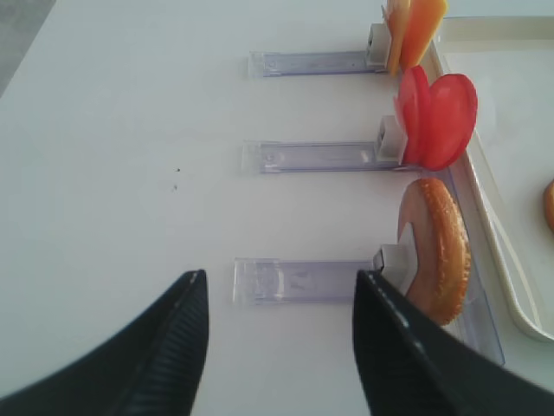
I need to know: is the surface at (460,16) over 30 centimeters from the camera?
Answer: Yep.
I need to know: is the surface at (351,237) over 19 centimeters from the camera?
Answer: Yep.
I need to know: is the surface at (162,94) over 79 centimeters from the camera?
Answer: Nope.
